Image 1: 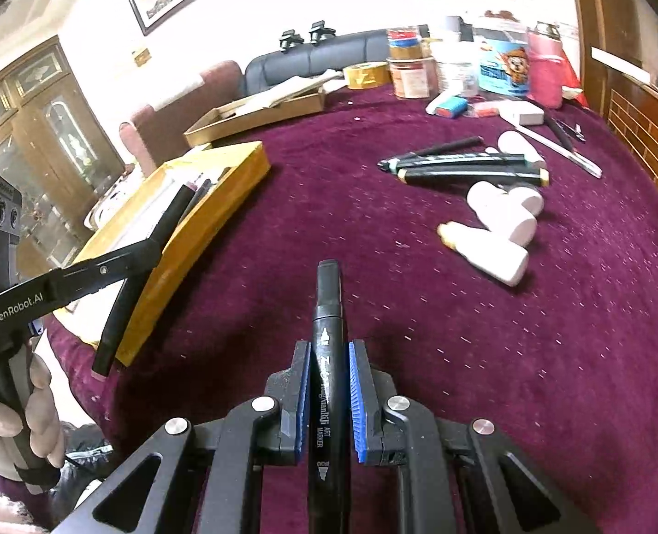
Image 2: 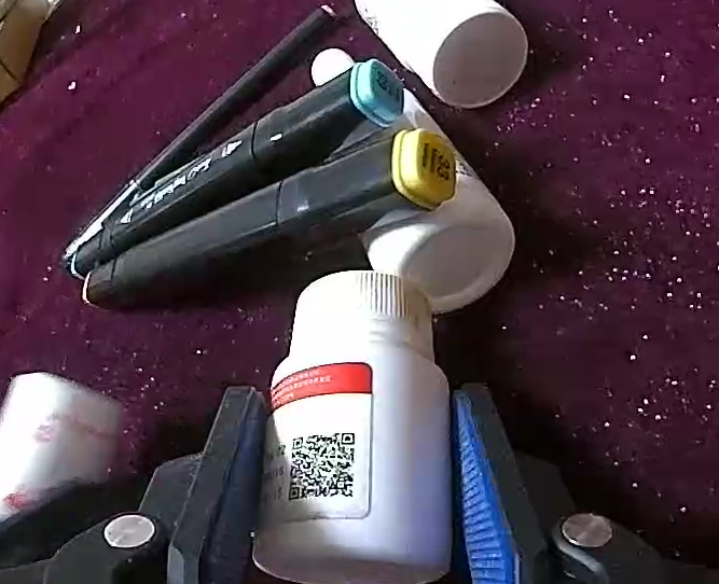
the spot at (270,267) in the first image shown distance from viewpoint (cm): 24
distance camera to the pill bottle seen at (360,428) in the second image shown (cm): 11
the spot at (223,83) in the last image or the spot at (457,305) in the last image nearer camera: spot at (457,305) in the last image
